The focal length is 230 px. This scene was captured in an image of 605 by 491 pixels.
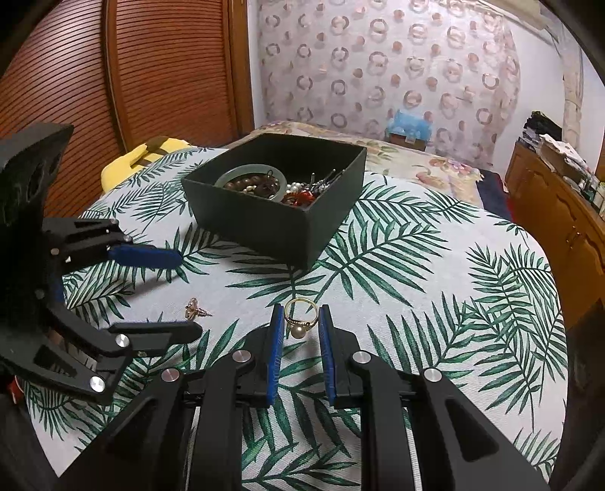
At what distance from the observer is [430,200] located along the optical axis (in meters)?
0.236

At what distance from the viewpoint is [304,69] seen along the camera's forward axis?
1585mm

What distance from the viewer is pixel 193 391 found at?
6.3 centimetres

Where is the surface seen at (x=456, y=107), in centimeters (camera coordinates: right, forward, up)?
(125.0, 127.3, 119.0)

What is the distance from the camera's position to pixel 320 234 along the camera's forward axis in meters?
0.166

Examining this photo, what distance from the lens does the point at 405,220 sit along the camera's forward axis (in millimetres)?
215

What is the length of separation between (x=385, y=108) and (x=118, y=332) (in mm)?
2133

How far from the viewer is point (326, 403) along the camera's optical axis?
0.109 m

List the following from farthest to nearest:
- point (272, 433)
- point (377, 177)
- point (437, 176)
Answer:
point (437, 176) → point (377, 177) → point (272, 433)

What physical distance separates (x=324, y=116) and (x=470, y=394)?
222.3cm

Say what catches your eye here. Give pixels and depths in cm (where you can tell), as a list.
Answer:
- palm-leaf cloth (435,272): 16.8 cm
- pale bangle (252,176)
- pearl (301,319): 14.7 cm
- dark open box (280,212): 14.4 cm

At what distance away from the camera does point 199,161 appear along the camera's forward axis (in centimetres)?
35.0

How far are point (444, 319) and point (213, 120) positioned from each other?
4.386 feet

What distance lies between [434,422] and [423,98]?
2.108 m

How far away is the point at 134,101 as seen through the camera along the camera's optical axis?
1.954ft

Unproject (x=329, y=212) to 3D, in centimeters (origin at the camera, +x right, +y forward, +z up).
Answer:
(2.1, 16.9, 3.2)

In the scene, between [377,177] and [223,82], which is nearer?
[377,177]

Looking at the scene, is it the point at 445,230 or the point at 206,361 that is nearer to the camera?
the point at 206,361
